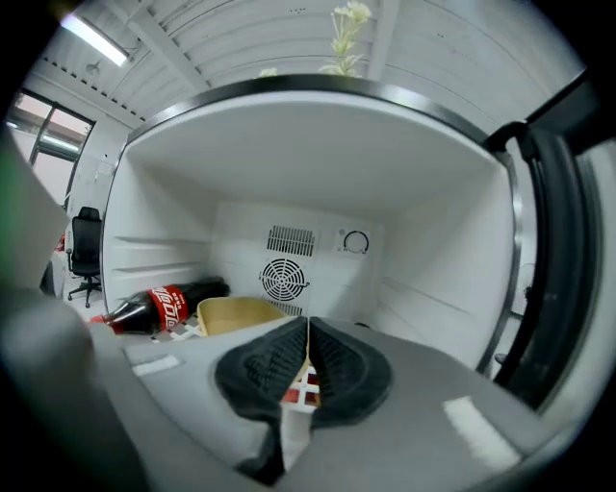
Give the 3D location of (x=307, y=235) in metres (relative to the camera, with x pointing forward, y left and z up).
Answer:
(0.272, 0.003, 0.015)

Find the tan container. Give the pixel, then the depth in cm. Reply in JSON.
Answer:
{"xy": [241, 312], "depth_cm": 23.1}

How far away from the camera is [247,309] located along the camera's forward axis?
0.781 feet

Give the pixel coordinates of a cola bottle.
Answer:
(159, 306)

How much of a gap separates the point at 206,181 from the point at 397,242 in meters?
0.308

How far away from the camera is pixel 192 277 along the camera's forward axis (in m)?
0.238

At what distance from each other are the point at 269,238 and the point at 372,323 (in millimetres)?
244

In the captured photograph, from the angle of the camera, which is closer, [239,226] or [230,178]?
[230,178]

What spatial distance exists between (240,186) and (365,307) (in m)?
0.304

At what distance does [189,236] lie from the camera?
0.719ft

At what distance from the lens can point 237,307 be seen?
0.227m

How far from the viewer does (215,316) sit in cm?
19.5

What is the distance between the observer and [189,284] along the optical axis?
210mm

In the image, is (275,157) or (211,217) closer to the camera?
(275,157)

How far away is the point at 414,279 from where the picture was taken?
14.8 cm

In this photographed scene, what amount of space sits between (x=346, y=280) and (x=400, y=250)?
0.113 metres

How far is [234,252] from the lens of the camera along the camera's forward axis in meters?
0.282

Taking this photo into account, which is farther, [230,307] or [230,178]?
[230,307]

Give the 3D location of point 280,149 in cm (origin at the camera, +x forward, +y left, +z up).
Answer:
(10.5, 2.3, 7.7)
